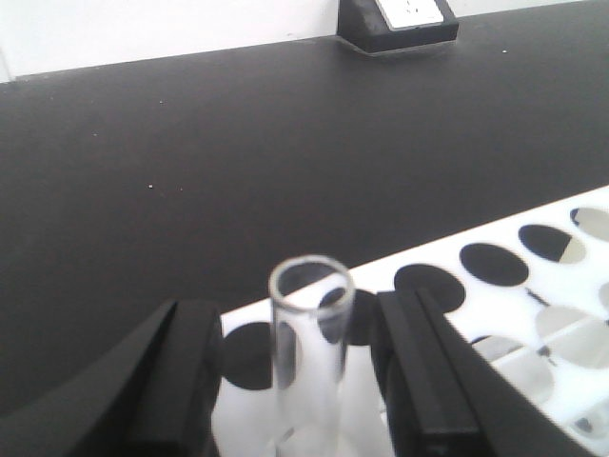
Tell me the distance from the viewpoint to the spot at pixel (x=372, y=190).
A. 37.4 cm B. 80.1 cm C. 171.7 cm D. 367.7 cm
A. 37.4 cm
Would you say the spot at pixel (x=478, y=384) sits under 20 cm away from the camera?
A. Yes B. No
A. Yes
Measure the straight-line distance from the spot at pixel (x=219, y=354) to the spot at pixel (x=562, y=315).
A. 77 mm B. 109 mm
B. 109 mm
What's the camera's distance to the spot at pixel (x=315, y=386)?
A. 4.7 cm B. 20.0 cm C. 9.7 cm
C. 9.7 cm
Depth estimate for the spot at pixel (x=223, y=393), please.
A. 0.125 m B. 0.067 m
A. 0.125 m
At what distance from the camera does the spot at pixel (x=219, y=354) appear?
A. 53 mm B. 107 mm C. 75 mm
B. 107 mm
